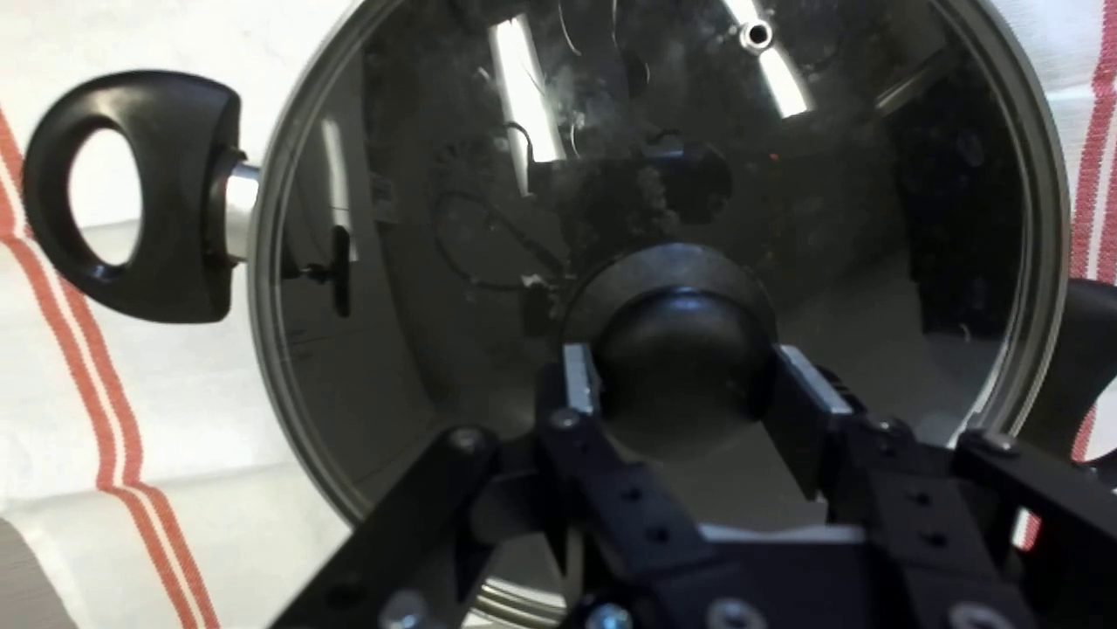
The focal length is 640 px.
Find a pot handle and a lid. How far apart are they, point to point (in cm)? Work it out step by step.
Pot handle: at (166, 296), depth ≈ 22.7 cm
Lid: at (435, 261), depth ≈ 20.9 cm
Offset across the image ≈ 9.9 cm
Depth offset = 22.7 - 20.9 = 1.8 cm
Distance = √(offset across the image² + depth offset²) = √(9.9² + 1.8²) = 10.1 cm
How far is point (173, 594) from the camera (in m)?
0.403
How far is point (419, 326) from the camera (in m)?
0.216
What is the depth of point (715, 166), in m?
0.199
